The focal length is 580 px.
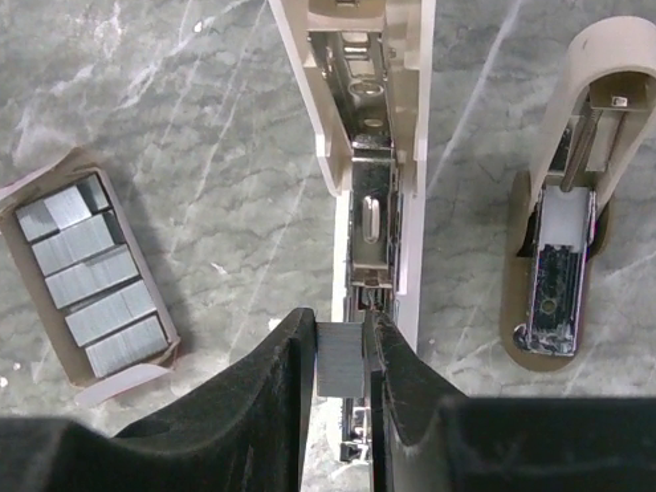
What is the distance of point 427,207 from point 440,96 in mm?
38

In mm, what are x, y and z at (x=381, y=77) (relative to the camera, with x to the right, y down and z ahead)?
(11, -34, 117)

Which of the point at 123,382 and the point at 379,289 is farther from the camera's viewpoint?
the point at 123,382

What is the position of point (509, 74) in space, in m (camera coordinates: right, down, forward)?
(0.062, -0.058, 0.192)

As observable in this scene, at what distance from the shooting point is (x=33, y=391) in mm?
227

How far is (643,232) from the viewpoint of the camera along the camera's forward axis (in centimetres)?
18.8

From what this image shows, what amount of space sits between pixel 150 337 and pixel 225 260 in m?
0.039

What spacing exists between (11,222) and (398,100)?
159 millimetres

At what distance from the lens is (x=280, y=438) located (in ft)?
0.315

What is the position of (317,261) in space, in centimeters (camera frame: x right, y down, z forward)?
(-0.3, 0.6, 20.6)

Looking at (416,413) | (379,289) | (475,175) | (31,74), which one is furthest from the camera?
(31,74)

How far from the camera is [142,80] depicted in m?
0.212

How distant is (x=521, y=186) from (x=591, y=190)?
0.021 metres

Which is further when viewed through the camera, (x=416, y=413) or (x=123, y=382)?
(x=123, y=382)

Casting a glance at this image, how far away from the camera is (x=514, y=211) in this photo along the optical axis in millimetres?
183

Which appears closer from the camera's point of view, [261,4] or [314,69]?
[314,69]

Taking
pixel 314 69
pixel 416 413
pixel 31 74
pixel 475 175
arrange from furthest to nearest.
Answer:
pixel 31 74 → pixel 475 175 → pixel 314 69 → pixel 416 413

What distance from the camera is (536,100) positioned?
19.1 centimetres

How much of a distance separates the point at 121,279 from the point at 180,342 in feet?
0.103

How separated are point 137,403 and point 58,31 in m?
0.141

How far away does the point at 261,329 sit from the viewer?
211 mm

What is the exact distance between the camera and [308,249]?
206mm

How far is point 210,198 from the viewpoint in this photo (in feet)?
0.692
